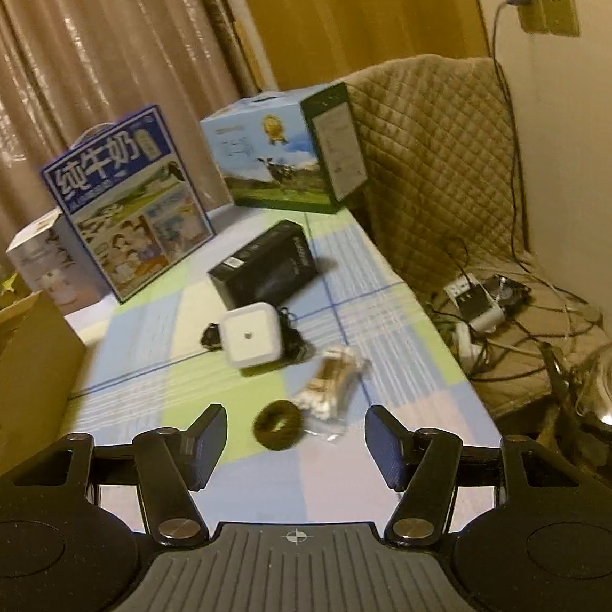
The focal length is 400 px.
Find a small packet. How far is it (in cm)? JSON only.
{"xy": [324, 397], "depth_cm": 35.8}
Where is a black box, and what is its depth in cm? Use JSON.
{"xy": [271, 268], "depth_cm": 48.7}
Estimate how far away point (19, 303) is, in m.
0.52
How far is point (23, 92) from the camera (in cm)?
116.7
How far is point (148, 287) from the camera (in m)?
0.68
